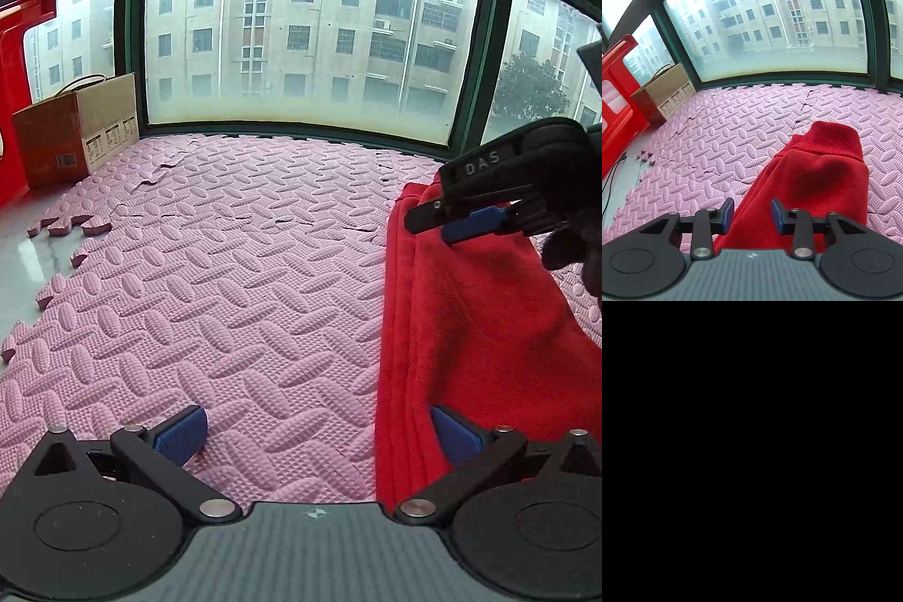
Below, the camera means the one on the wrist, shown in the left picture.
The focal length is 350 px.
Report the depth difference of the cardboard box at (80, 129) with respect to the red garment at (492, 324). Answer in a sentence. With the red garment at (492, 324) set to zero depth, the cardboard box at (80, 129) sits at 7.7 inches.
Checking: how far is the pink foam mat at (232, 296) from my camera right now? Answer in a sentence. The depth at the pink foam mat at (232, 296) is 8.8 inches.
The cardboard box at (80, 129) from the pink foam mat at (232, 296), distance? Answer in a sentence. Going straight from the cardboard box at (80, 129) to the pink foam mat at (232, 296) covers 15.2 inches.
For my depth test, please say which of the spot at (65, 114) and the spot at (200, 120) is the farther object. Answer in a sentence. Between the spot at (65, 114) and the spot at (200, 120), the one lying at greater depth is the spot at (200, 120).
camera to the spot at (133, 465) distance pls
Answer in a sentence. Looking through the camera, the spot at (133, 465) is about 2.9 inches away.
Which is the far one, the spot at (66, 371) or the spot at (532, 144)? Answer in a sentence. Of the spot at (66, 371) and the spot at (532, 144), the one sitting further away is the spot at (66, 371).
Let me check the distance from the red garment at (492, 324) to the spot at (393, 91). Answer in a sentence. The segment joining the red garment at (492, 324) and the spot at (393, 91) has a length of 19.4 inches.
